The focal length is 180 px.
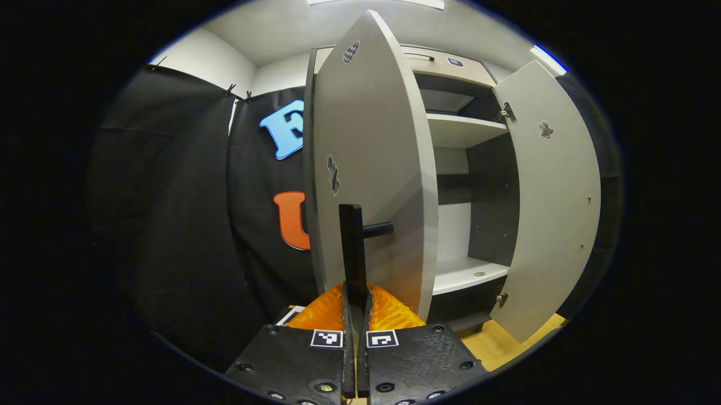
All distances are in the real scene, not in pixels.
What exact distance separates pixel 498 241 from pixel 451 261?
0.691 feet

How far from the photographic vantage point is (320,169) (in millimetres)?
273

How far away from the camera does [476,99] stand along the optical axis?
0.38m

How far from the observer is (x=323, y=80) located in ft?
0.82

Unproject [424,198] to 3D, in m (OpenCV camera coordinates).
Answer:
(0.043, -0.004, 0.111)

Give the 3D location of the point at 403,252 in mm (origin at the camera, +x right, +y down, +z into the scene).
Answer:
(35, 41, 131)

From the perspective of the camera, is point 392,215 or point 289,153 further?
point 289,153

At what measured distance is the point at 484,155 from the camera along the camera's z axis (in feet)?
1.46

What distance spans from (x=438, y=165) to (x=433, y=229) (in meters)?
0.53

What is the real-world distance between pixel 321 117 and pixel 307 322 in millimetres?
299

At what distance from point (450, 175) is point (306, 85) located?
21.04 inches

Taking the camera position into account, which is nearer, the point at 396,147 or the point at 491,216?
the point at 396,147

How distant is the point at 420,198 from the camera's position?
11.4cm

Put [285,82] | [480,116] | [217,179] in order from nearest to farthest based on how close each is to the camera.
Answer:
1. [480,116]
2. [217,179]
3. [285,82]

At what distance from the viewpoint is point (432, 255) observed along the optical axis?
0.11 meters

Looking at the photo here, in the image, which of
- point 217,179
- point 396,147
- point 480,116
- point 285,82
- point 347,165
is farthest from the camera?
point 285,82

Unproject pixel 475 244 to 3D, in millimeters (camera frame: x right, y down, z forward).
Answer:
(413, 160, 522)

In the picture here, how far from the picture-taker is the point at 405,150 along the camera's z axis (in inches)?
4.76

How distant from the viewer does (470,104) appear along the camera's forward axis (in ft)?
1.39

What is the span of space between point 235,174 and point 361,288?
2.900 feet

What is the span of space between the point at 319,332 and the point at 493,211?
0.56m

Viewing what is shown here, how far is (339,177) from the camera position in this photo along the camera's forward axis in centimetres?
21.5

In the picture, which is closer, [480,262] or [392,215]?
[392,215]
